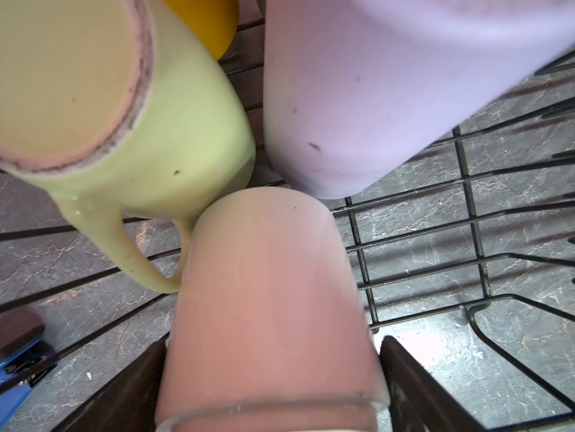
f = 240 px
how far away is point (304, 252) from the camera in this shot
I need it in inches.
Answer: Relative to the camera, point (304, 252) sits at a depth of 3.4in.
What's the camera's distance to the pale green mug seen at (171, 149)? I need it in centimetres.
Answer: From where the picture was taken, the pale green mug seen at (171, 149) is about 7.5cm away.
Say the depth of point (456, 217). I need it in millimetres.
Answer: Along the camera's viewing axis, point (456, 217) is 191mm out.
